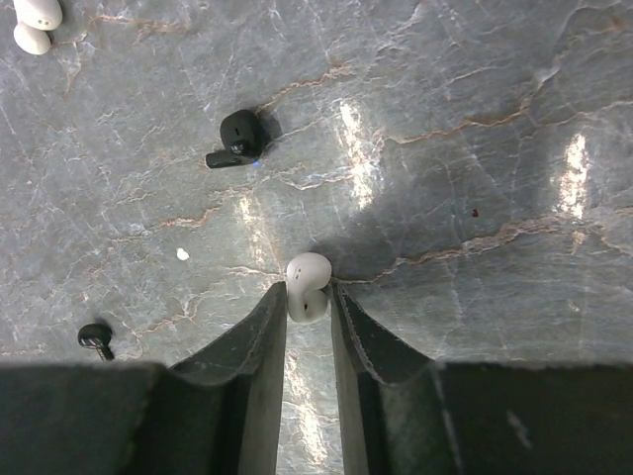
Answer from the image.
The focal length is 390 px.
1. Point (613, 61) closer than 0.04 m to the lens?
No.
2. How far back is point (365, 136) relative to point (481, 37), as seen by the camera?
About 0.02 m.
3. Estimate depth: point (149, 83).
About 0.16 m.
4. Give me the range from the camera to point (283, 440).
About 0.20 m.
